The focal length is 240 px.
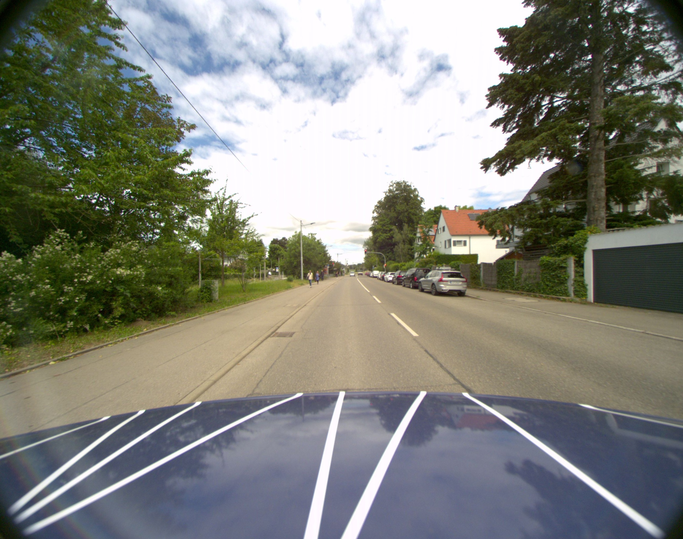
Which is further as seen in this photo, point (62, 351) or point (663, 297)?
point (663, 297)

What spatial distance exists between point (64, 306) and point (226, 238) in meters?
13.4

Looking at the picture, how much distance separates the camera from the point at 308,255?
115 feet

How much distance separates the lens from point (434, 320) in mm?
8314

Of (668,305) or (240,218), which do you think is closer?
(668,305)

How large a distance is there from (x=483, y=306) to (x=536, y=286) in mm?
3630

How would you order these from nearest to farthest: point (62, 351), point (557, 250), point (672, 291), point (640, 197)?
point (62, 351), point (672, 291), point (557, 250), point (640, 197)

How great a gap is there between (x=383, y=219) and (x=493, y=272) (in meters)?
47.6

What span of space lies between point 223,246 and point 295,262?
20.2 metres

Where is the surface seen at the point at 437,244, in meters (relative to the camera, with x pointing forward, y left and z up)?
(44.04, -17.35, 5.17)

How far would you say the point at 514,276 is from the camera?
574 inches

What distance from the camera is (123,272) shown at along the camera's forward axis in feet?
20.8

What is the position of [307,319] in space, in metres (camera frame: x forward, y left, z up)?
(8.68, 1.29, -1.70)

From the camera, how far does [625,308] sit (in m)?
9.37

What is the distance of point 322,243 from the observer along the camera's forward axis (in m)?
48.6

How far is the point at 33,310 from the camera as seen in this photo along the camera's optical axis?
4.80m

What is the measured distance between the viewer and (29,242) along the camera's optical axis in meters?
8.27

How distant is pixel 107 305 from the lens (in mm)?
6504

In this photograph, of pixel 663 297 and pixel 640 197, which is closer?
pixel 663 297

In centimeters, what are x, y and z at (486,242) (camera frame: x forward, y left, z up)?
(3750, -2245, 468)

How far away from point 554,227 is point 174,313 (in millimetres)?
19784

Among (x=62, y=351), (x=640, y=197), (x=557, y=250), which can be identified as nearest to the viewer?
(x=62, y=351)

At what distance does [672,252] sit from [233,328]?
1443 cm
